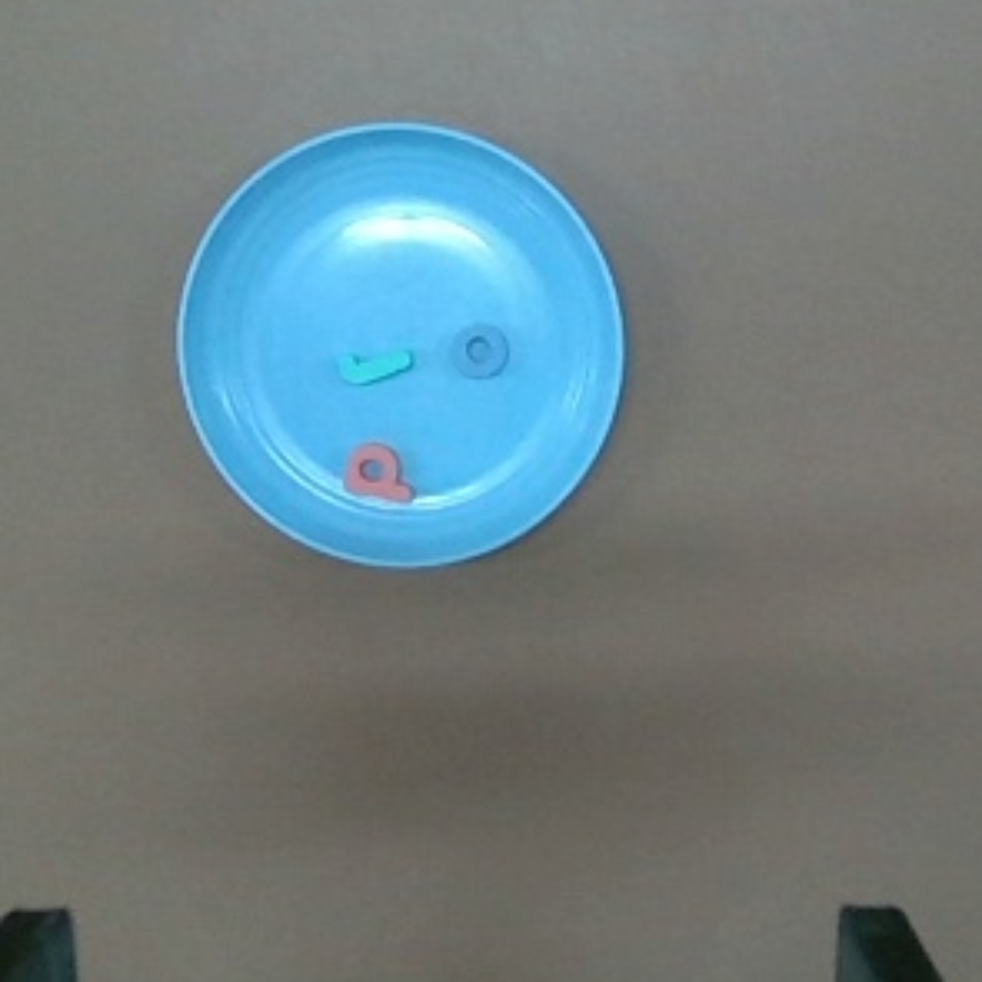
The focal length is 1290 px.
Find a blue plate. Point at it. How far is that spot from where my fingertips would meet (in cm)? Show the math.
Where the fingertips would meet: at (462, 934), depth ≈ 16.4 cm
Blue plate: at (404, 307), depth ≈ 58.5 cm
Forward = object depth - fingertip depth = 58.5 - 16.4 = 42.1 cm
Right of the fingertips ≈ -5.2 cm
Down from the fingertips ≈ -12.5 cm
Total distance = √(forward² + right² + down²) = √(42.1² + (-5.2)² + (-12.5)²) = 44.2 cm
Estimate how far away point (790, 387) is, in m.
0.59
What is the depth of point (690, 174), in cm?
58.0
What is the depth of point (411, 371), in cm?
58.9
